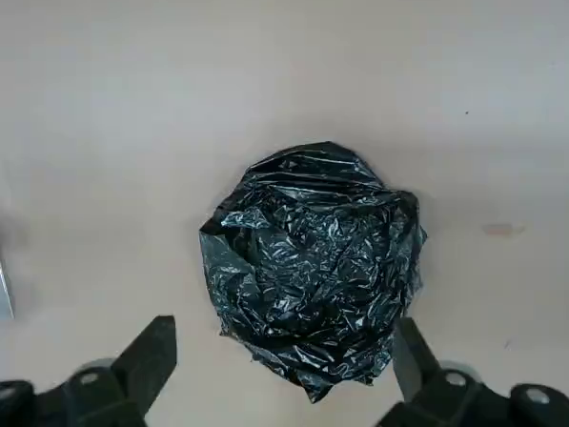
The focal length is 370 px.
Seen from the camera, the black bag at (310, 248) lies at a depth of 0.570 meters.
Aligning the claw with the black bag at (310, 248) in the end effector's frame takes 0.007 meters to the right and 0.070 meters down.
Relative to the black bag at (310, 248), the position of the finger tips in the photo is lower.
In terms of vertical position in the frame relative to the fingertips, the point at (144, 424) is further down.
